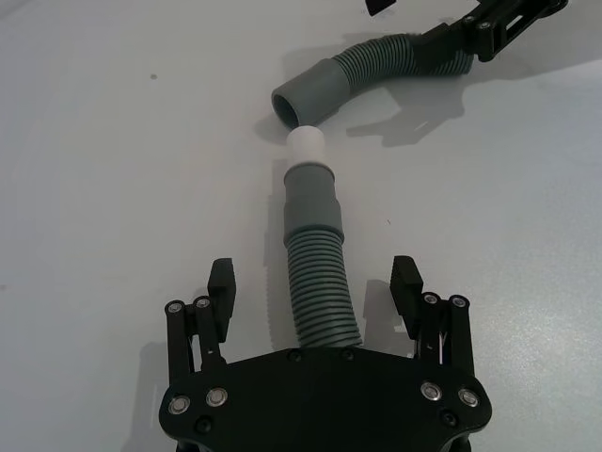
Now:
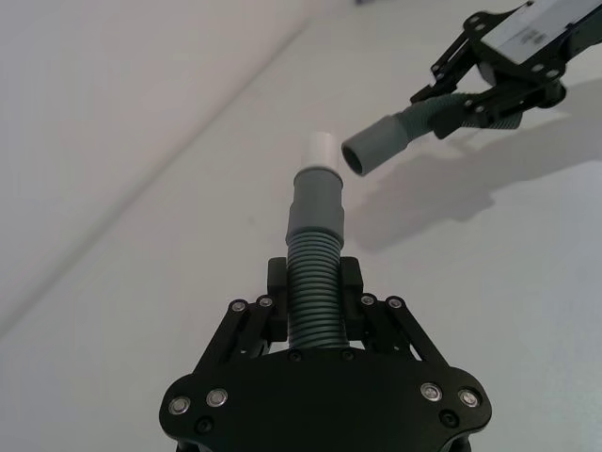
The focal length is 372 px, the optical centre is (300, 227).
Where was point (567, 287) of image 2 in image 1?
[520, 210]
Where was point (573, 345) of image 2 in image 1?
[516, 272]
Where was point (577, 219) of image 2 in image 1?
[542, 139]
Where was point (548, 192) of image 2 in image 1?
[518, 105]
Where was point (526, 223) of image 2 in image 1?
[489, 134]
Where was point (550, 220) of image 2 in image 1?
[515, 136]
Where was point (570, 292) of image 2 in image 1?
[523, 216]
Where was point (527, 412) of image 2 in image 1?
hidden
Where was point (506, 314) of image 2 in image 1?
[452, 230]
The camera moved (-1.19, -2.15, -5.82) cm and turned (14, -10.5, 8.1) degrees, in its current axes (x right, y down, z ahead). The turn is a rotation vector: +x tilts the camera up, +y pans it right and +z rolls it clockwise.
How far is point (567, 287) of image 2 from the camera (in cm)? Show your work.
Match in image 1: (520, 210)
Lens distortion: small
With the camera's turn undone = (520, 210) rotated by (-14, 10.5, -8.1) degrees = (628, 265)
Disparity in x = 628 − 567 = 61 px
Pixels from centre = 628 − 300 = 328 px
Depth = (focal length × move right − pixels from centre × move ahead) / disparity = (372 × (-1.19) − 328 × (-5.82)) / 61 = (-442.68 − (-1908.96)) / 61 = 1466.28 / 61 = 24.0 cm
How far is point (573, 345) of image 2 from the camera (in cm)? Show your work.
Match in image 1: (516, 272)
Lens distortion: small
With the camera's turn undone = (516, 272) rotated by (-14, 10.5, -8.1) degrees = (648, 339)
Disparity in x = 648 − 573 = 75 px
Pixels from centre = 648 − 300 = 348 px
Depth = (focal length × move right − pixels from centre × move ahead) / disparity = (372 × (-1.19) − 348 × (-5.82)) / 75 = (-442.68 − (-2025.36)) / 75 = 1582.68 / 75 = 21.1 cm
